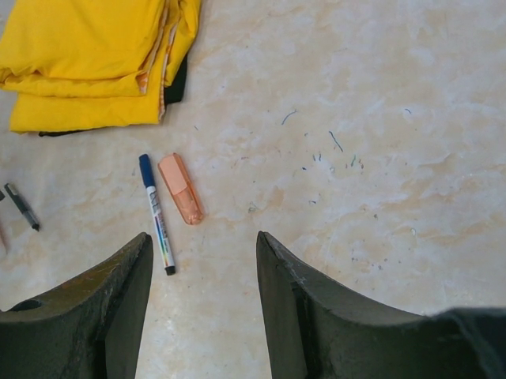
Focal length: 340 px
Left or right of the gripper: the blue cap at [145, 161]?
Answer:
left
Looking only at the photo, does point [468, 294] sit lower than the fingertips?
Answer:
yes
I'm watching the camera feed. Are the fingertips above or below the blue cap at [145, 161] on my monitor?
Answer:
below
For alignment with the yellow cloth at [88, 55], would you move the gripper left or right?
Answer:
left
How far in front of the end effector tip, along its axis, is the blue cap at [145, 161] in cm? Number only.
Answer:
19.9
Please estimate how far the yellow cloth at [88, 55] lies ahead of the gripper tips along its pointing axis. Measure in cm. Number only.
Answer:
33.7
